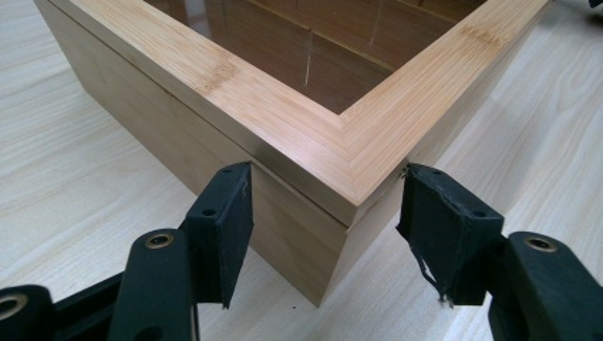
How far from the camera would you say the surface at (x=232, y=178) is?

0.084 meters

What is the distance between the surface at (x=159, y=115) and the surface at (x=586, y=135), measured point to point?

0.299 meters

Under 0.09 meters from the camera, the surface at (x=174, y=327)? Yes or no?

yes

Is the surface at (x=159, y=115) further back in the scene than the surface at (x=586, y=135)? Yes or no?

no

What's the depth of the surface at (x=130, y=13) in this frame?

0.120 meters

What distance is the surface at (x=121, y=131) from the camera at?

0.208 meters

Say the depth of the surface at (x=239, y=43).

0.205 meters

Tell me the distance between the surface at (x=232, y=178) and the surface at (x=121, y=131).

0.163 meters

